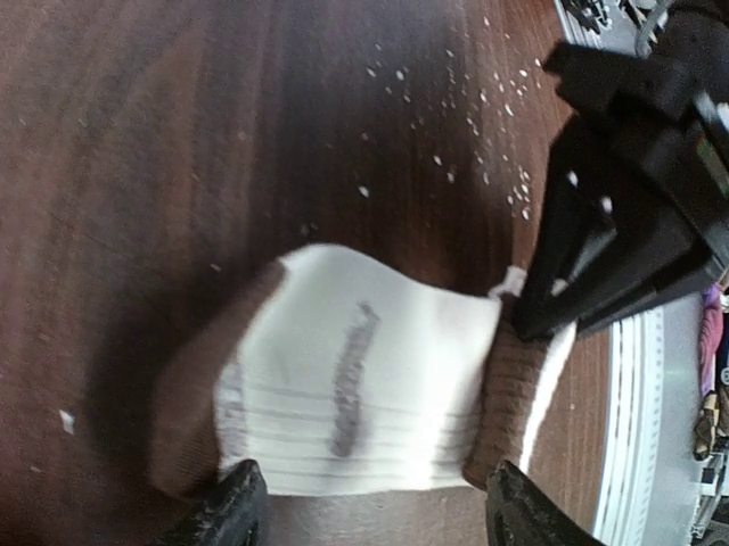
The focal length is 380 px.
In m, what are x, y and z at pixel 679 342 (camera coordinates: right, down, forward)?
(0.340, 0.065, 0.332)

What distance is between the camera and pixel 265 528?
9.2 centimetres

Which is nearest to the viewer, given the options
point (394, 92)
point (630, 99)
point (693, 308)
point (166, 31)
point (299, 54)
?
point (630, 99)

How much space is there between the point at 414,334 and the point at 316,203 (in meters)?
0.06

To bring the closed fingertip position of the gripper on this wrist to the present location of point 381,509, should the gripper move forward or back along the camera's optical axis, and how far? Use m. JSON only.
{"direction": "forward", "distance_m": 0.027}

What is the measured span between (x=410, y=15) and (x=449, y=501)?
0.22 metres

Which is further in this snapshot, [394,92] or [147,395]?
[394,92]

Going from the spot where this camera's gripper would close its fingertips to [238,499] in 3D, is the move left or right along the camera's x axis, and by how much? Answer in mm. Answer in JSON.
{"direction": "left", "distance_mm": 32}

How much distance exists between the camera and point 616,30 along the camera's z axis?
1.322 ft

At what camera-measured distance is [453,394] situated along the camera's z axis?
13.5 cm

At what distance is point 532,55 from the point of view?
0.22 m

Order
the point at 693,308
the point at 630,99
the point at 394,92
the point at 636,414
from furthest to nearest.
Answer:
the point at 693,308, the point at 636,414, the point at 394,92, the point at 630,99

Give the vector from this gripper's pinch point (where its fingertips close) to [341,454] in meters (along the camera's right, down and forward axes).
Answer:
(-0.012, 0.000, 0.018)

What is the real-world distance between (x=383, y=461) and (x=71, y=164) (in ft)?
0.43

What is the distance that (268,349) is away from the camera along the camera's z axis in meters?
0.10

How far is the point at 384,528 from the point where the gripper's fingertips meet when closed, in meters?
0.04

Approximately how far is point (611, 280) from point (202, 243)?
12.2cm

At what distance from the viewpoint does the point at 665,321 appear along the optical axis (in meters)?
0.30

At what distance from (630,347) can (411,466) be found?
0.721 feet

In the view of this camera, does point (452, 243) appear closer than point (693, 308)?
Yes

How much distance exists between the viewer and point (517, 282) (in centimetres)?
15.5

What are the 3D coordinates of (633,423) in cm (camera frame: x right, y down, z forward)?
(20.7, 11.1, 24.5)

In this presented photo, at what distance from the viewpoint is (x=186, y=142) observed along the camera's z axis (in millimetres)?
99

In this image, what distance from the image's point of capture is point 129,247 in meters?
0.09

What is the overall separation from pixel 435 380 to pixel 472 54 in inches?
6.72

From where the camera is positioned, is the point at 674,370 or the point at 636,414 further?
the point at 674,370

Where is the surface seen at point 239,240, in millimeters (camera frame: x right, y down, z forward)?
(-39, -13, 106)
